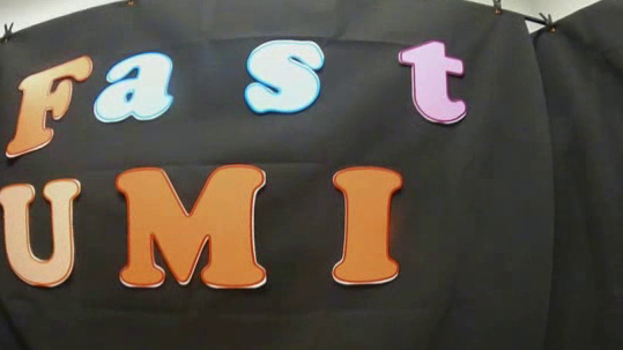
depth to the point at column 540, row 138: 904 millimetres
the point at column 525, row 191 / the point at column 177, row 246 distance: 882 millimetres
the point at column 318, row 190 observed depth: 838 millimetres
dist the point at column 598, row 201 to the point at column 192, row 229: 981 millimetres
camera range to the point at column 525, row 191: 870 millimetres
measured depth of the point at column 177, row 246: 784 millimetres
